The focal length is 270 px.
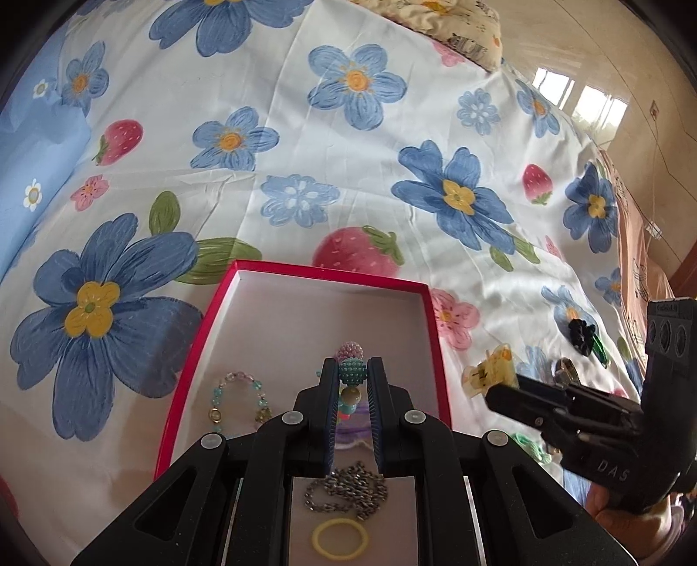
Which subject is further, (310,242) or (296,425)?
(310,242)

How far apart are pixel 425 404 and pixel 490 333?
138mm

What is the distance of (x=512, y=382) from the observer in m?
0.146

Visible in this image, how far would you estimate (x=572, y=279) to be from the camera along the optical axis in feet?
1.618

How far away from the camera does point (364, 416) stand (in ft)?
0.669

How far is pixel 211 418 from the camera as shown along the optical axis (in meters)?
0.177

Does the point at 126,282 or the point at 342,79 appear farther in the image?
the point at 342,79

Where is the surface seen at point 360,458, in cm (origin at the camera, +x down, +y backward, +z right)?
(12.5, -18.2, 0.6)

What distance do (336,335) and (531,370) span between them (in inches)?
9.65

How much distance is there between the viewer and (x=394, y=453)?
0.066 metres

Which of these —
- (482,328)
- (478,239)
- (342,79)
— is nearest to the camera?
(482,328)

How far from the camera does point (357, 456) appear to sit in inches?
7.18

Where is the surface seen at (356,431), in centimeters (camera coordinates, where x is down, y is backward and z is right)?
(10.4, -19.1, 0.3)

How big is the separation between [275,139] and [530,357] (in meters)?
0.493

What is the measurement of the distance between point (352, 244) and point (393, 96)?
29.9 centimetres

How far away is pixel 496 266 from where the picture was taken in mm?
379

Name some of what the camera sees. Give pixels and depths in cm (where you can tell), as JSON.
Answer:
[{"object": "beaded bracelet", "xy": [351, 375]}, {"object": "yellow band", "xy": [340, 539]}, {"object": "black scrunchie", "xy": [581, 333], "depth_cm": 31.6}, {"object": "flowery bedsheet", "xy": [305, 131], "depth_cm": 38.0}, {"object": "pale bead bracelet", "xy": [240, 399]}, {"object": "red box", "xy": [428, 314], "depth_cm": 26.3}]

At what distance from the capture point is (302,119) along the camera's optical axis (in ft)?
1.204
